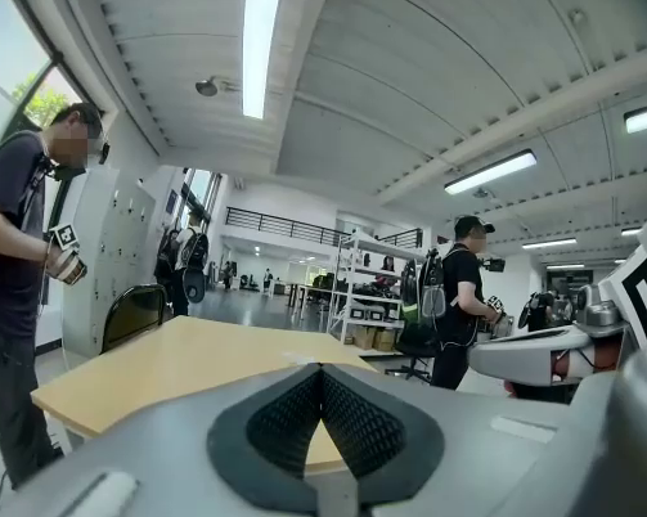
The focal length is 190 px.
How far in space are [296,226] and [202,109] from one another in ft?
11.508

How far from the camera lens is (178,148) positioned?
2.365 m

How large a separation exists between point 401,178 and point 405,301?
231.3 centimetres

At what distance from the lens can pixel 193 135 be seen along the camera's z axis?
7.095 ft

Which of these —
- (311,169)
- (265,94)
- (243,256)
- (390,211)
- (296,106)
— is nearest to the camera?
(265,94)

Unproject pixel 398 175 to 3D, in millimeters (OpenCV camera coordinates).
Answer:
(1106, -1246, 2696)

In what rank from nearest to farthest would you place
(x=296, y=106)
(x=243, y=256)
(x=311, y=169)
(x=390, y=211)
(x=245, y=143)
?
(x=296, y=106) → (x=245, y=143) → (x=311, y=169) → (x=390, y=211) → (x=243, y=256)

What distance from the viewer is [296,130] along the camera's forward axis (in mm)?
2082

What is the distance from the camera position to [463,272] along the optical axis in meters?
0.918

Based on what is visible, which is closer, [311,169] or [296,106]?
[296,106]

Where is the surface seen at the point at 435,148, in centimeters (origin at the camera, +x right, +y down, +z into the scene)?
(131.7, -131.8, 197.1)

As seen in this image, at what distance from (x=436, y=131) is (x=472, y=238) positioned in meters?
1.430

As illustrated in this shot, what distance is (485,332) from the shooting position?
4.665m

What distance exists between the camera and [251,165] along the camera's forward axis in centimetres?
267.5

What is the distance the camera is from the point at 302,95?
1.483 m

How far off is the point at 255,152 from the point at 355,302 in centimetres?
269.6

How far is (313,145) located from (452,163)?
67.04 inches

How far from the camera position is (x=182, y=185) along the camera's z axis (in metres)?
3.265

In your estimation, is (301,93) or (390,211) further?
(390,211)

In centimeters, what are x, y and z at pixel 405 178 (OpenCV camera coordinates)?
(121.8, -120.7, 267.7)

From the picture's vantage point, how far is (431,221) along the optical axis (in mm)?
3829

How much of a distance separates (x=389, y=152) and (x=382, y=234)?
11.613 ft
